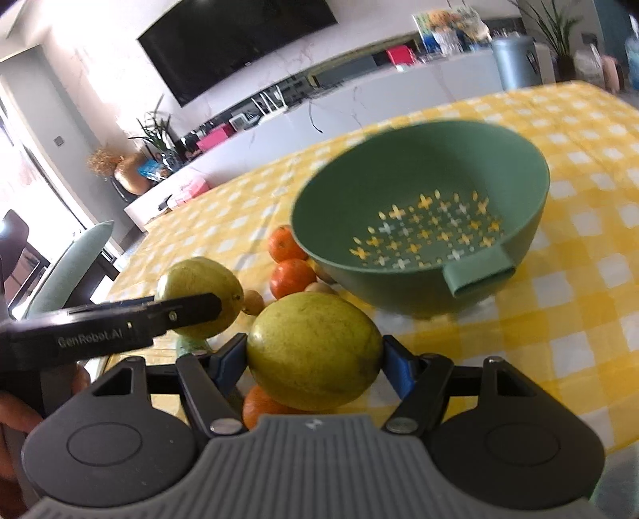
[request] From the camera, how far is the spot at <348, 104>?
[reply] 1.51 meters
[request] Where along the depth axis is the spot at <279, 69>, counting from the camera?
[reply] 1.61 meters
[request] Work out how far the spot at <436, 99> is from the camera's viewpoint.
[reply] 1.38 meters
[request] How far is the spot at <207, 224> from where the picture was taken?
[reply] 0.54 meters
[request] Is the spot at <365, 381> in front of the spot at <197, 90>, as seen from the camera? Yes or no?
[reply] yes
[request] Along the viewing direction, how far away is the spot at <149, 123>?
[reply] 1.94 meters
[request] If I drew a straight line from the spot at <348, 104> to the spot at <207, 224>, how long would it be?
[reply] 1.35 meters
